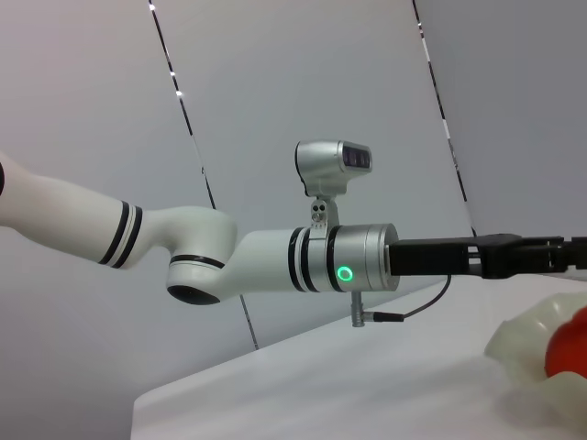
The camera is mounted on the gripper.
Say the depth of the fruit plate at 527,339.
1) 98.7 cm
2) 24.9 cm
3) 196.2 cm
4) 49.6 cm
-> 4)
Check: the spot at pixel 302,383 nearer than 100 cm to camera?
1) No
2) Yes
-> 2)
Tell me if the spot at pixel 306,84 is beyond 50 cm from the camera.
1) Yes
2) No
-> 1)
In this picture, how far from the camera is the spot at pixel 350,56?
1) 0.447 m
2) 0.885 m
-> 2)
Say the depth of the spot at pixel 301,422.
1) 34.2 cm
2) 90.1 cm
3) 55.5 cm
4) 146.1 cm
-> 3)
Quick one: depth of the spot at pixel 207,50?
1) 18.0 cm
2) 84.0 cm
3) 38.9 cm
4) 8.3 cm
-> 2)
